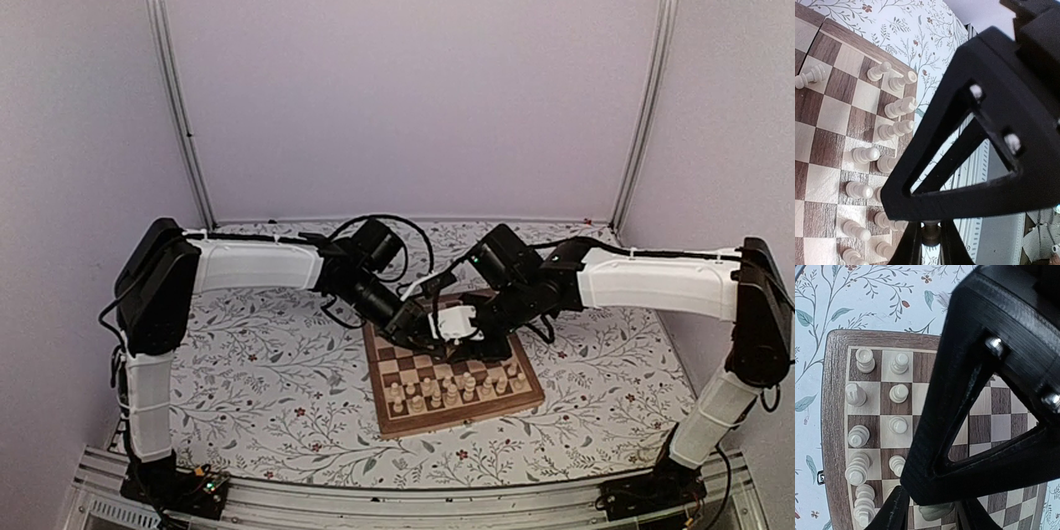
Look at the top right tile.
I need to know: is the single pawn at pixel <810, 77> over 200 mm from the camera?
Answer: nope
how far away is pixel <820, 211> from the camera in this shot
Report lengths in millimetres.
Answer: 128 mm
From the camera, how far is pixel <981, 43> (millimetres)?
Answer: 47 mm
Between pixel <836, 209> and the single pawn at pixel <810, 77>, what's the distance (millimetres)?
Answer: 116 mm
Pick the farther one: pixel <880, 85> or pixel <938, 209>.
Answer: pixel <880, 85>
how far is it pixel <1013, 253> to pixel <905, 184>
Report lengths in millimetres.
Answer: 662 mm
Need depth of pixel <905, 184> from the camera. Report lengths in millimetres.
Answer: 77 mm
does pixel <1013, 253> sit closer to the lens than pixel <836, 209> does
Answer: nope
